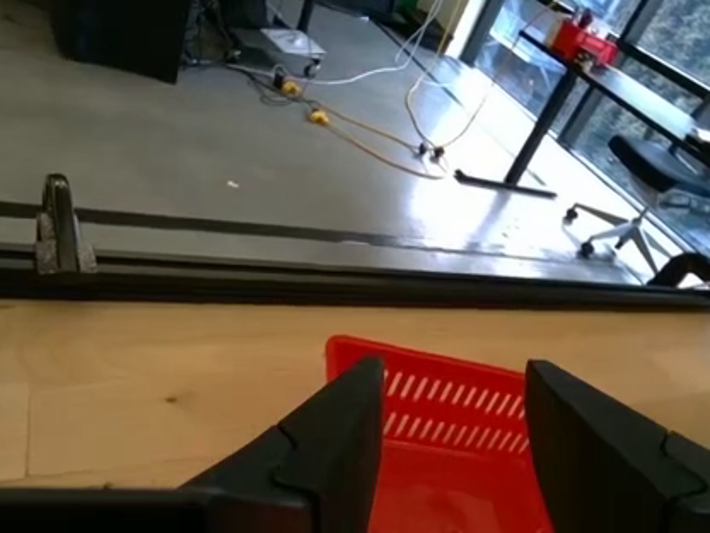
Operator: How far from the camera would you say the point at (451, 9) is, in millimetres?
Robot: 4906mm.
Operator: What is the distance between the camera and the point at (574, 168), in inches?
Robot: 148.0in.
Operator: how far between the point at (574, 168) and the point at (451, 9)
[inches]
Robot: 81.7in.
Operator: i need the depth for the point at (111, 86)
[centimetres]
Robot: 240.0cm.
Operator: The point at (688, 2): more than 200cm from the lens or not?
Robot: Yes.
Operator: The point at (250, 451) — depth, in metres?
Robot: 0.068m.
